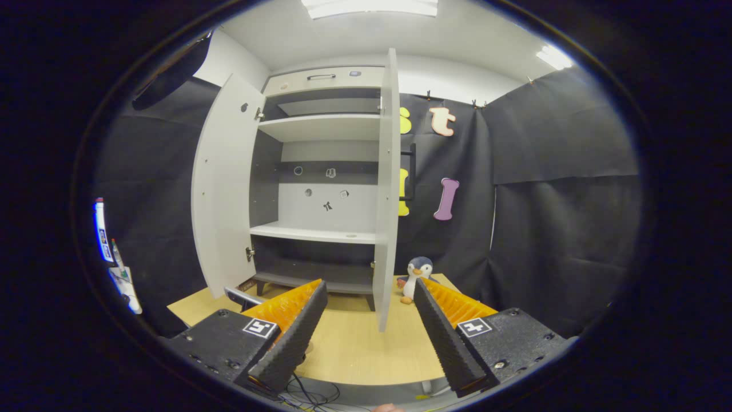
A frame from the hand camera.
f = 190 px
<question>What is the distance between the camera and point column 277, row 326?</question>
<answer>about 67 millimeters</answer>
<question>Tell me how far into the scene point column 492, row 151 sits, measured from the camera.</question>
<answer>about 1011 millimeters</answer>
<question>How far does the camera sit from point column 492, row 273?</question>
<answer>about 1010 millimeters</answer>
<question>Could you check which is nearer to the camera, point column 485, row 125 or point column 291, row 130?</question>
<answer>point column 291, row 130</answer>
